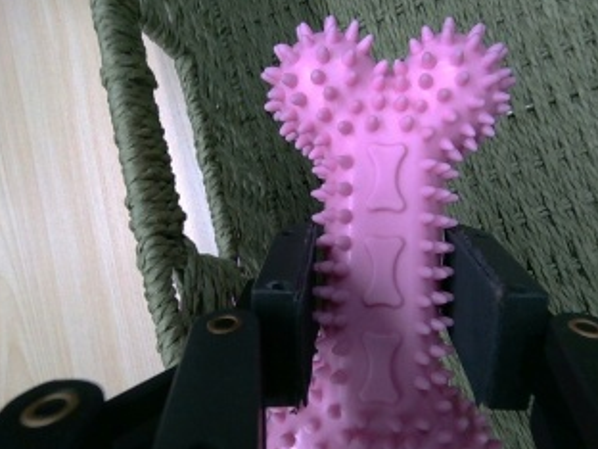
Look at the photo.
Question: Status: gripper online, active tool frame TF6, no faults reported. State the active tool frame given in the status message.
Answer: TF6

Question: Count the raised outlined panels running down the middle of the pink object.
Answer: There are three raised panels.

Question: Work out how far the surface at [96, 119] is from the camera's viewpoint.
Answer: 265 millimeters

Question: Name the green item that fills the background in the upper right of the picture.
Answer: It is a green woven surface, like a basket or wicker seat.

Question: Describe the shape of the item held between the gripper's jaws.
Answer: It is shaped like a bone.

